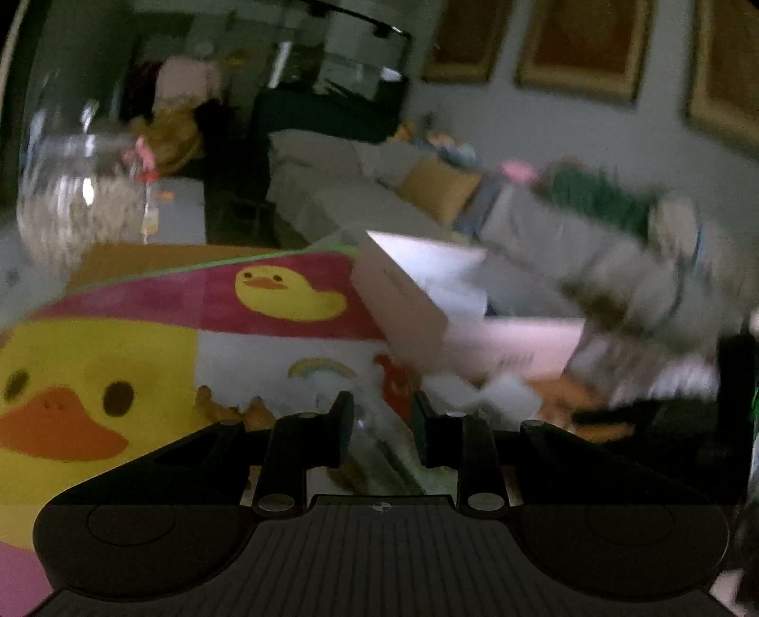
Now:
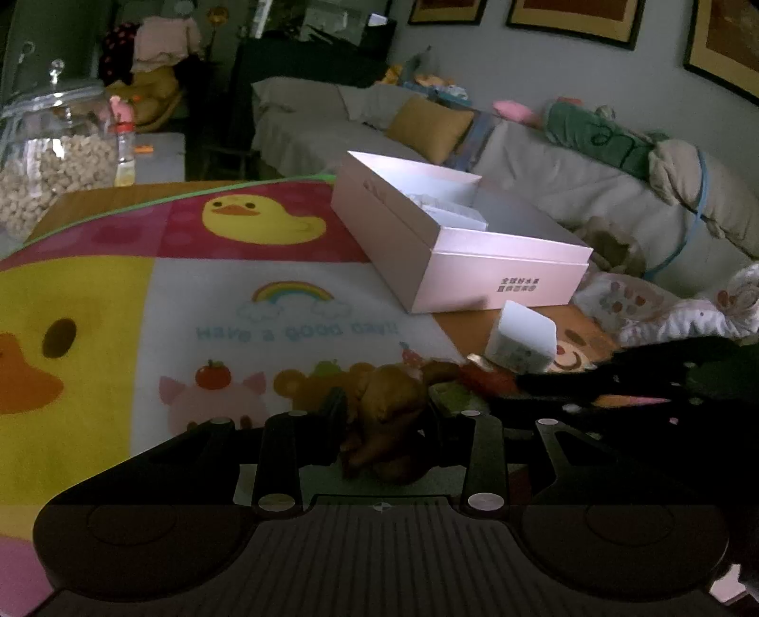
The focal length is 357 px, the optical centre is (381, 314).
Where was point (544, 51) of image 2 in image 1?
[551, 110]
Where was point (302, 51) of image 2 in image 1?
[318, 104]
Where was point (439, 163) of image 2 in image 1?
[449, 226]
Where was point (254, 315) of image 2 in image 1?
[290, 389]
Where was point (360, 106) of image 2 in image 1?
[373, 163]
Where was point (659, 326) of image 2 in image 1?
[649, 385]
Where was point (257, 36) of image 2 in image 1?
[274, 85]
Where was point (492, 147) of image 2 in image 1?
[499, 209]
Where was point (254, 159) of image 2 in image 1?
[269, 211]
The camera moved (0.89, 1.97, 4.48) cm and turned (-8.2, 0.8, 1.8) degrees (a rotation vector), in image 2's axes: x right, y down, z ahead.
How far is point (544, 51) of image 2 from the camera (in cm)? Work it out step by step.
Match in image 1: (551, 110)
Lens distortion: too large to triangulate
Estimated depth ≈ 110.5 cm
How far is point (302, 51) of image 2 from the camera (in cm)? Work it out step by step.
Match in image 1: (318, 104)
Lens distortion: too large to triangulate
Estimated depth ≈ 170.3 cm
